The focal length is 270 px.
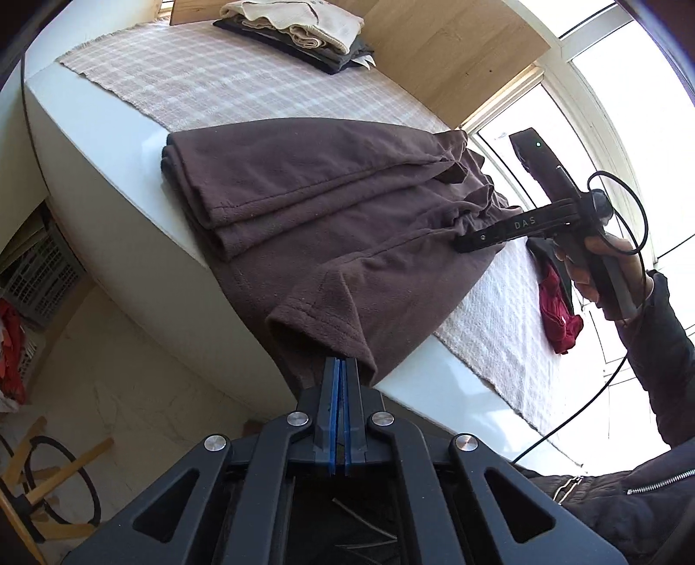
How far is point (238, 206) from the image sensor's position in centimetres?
14.4

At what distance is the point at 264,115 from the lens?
0.213 metres

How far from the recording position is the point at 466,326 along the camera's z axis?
245mm

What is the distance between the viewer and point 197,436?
27.13 inches

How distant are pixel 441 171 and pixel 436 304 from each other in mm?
196

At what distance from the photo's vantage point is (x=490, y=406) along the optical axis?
22.8 centimetres

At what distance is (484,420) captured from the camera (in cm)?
21.7

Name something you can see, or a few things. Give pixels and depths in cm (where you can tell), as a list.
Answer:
- tabletop [104, 126]
- checked cloth [208, 82]: 19.4 cm

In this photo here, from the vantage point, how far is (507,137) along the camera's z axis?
571mm

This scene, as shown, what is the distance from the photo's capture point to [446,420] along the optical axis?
0.629 ft

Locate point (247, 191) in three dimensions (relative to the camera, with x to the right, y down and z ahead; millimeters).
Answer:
(-62, -64, 154)

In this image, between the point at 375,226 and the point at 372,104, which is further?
the point at 372,104

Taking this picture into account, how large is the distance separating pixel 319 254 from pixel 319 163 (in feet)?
0.260

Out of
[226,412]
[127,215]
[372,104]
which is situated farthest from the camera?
[226,412]

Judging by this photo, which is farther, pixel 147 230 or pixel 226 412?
pixel 226 412

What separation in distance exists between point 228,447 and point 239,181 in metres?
0.154

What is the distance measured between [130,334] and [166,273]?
796 millimetres

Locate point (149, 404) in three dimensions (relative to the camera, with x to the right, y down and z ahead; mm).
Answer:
(-631, 361, 643)
